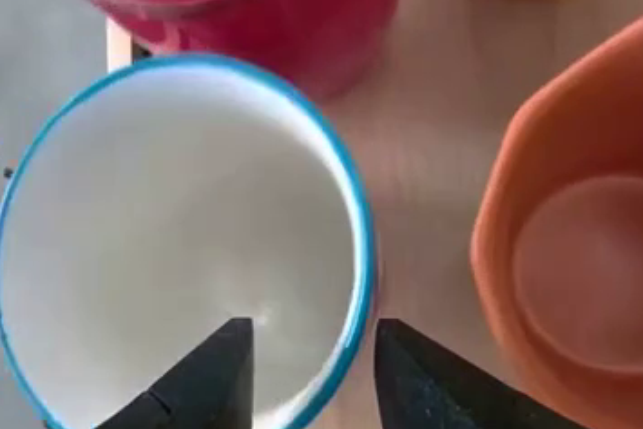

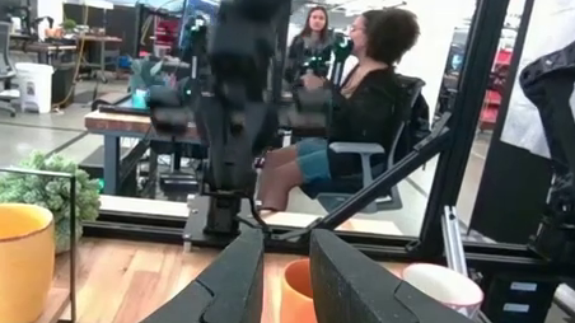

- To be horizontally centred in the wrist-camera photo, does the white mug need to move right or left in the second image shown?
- Left.
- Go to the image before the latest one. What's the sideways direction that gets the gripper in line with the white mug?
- Left.
